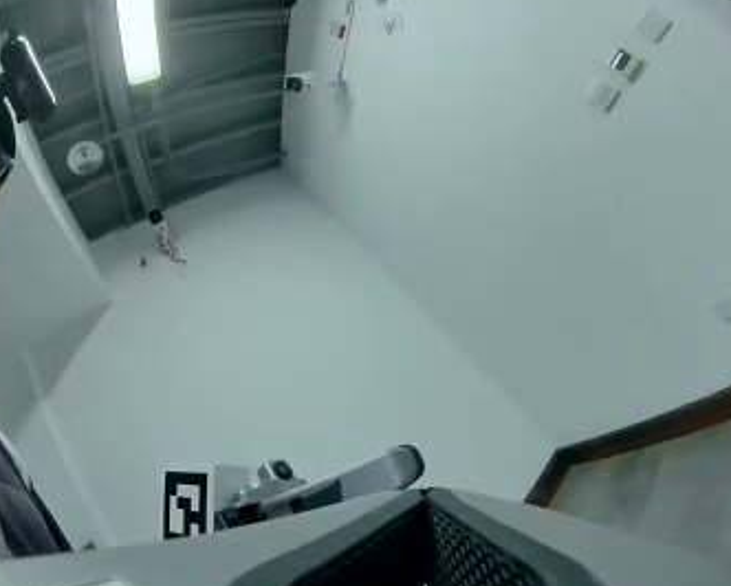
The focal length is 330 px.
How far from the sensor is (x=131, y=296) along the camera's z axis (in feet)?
6.77

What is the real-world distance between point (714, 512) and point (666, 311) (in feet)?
2.63

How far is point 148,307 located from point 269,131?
68.01 inches

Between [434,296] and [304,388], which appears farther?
[434,296]

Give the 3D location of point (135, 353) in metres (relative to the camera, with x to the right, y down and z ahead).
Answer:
(-1.391, 0.333, 1.847)

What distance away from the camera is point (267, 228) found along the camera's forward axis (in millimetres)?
2576

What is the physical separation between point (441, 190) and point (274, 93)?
5.576 feet

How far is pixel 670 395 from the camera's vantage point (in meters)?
1.08

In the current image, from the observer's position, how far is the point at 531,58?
40.77 inches

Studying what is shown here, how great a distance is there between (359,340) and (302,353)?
37.1 centimetres

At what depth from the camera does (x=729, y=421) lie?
82.9 cm

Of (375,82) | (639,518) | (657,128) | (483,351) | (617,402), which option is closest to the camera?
(657,128)

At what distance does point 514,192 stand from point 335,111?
1.36 meters

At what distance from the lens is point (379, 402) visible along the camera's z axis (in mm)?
1912

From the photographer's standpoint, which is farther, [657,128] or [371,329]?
[371,329]

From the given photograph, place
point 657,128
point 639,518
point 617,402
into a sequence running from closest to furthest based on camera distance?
point 657,128 → point 639,518 → point 617,402

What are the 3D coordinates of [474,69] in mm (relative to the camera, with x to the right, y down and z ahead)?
(427, -970, 1246)

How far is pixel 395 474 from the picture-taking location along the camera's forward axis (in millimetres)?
192

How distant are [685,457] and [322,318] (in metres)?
2.15

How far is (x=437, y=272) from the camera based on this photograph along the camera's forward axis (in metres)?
2.03

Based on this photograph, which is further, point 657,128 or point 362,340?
point 362,340

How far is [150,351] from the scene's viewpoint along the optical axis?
187.4cm

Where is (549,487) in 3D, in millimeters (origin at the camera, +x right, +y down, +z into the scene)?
(1121, 1228, 1668)
